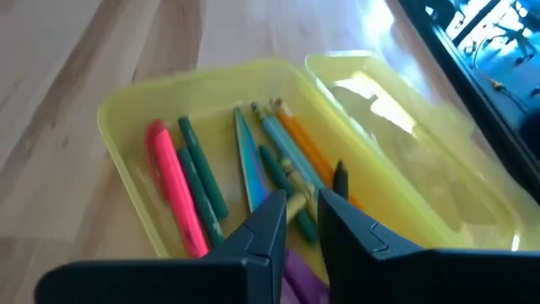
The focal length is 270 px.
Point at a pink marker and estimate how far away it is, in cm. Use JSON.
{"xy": [173, 198], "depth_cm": 15.2}
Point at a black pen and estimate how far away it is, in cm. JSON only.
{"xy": [339, 176], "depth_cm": 18.4}
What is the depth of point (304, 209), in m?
0.175
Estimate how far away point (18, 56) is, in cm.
18.3
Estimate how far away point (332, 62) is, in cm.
30.0
